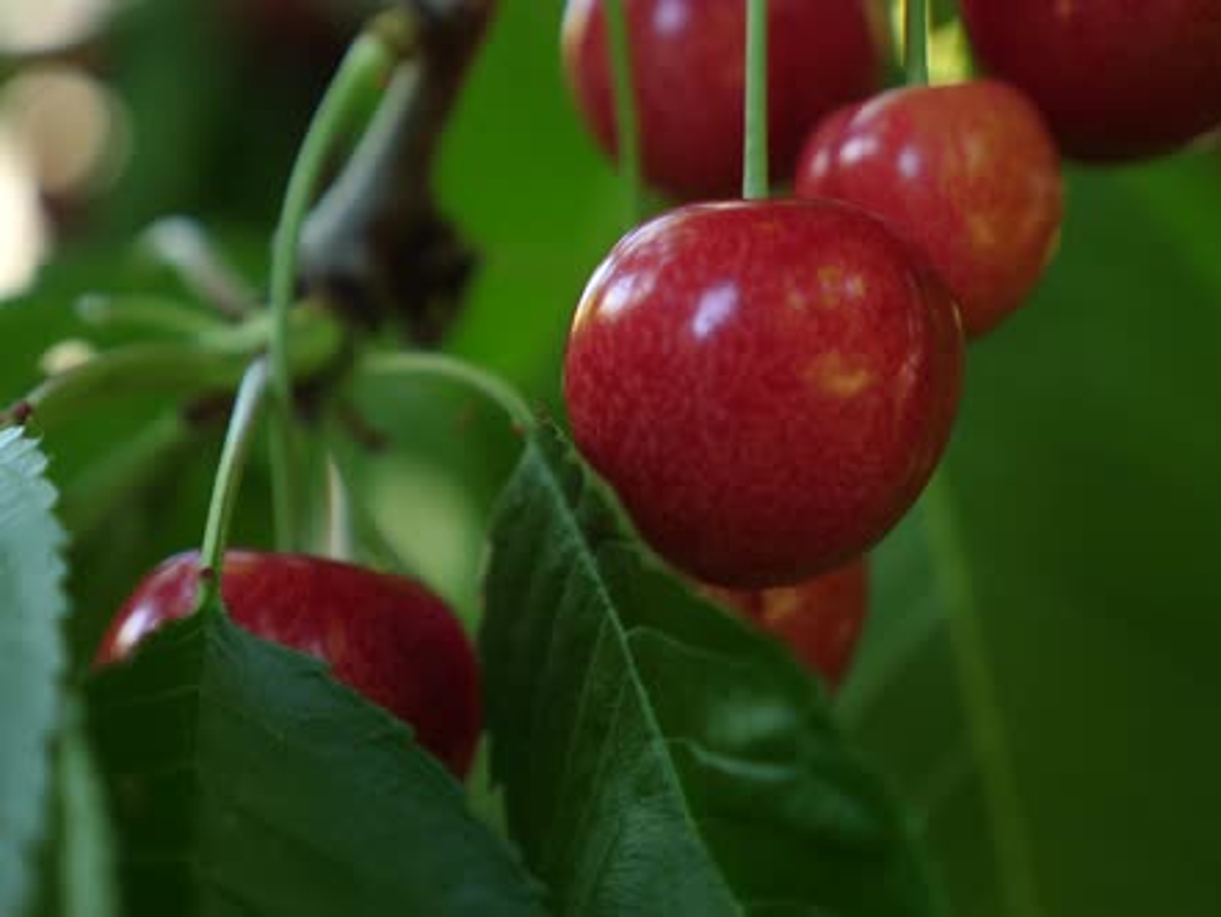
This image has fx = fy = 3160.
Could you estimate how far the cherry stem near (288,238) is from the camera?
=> Approximately 21.1 centimeters.
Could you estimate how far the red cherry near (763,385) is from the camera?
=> Approximately 17.1 centimeters.
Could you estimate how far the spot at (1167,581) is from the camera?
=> Approximately 26.9 centimeters.
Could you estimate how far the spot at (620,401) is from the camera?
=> Approximately 17.3 centimeters.
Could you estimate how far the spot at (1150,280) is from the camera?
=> Approximately 29.2 centimeters.
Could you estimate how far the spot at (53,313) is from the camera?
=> Approximately 25.9 centimeters.
